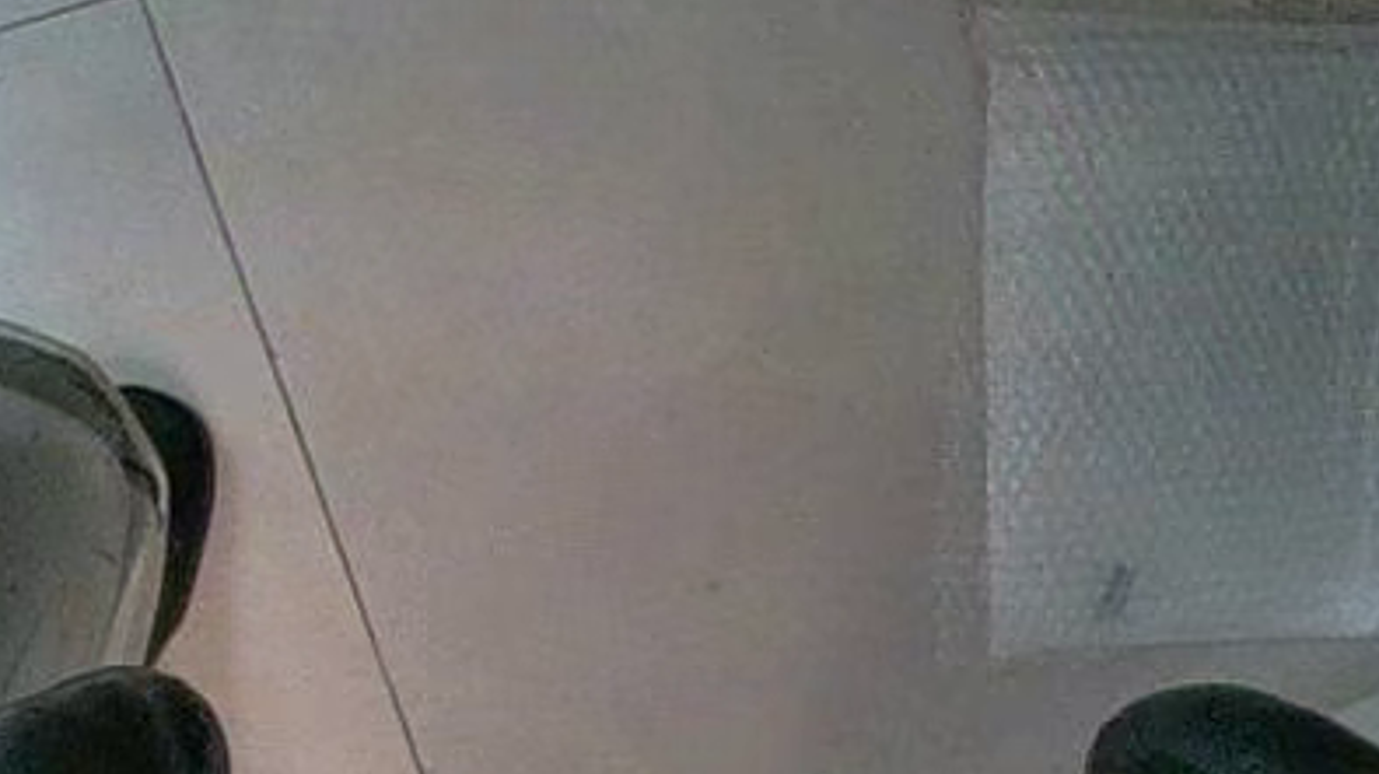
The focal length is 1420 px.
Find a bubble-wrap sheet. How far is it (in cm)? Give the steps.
Position in the image: (1282, 250)
Endpoints: (1291, 29), (1291, 632)
Apparent size = 632 - 29 = 603 px
Actual size ≈ 26.0 cm
Distance = focal length * actual size / apparent size = 1420 * 26.0 / 603 = 61.2 cm
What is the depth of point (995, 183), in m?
0.593
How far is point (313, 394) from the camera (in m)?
0.582
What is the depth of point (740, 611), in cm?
62.1
